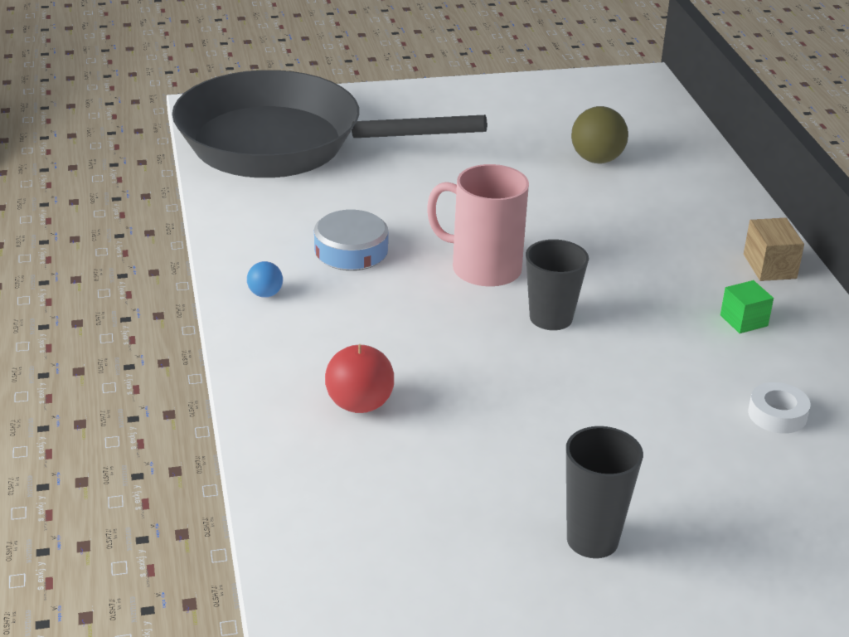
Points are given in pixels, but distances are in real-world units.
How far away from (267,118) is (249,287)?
0.42 meters

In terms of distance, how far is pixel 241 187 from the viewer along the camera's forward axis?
1.79m

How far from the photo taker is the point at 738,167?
1.87m

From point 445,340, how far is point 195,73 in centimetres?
271.3

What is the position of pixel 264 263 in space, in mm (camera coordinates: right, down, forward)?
(-174, -60, 1576)

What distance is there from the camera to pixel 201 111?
1.91 m

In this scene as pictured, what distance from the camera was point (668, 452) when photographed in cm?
139.8

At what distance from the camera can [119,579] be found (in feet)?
8.09

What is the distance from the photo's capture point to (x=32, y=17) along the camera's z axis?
434.9cm

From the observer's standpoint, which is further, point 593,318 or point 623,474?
point 593,318

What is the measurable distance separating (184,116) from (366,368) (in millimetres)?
624

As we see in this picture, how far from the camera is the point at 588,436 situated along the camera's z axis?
1.26 metres

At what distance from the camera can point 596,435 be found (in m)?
1.26

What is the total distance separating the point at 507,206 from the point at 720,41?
0.55 meters

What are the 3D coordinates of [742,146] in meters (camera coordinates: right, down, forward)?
(0.413, -0.223, 1.878)

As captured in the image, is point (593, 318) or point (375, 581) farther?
point (593, 318)

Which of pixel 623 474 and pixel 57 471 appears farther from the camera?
pixel 57 471
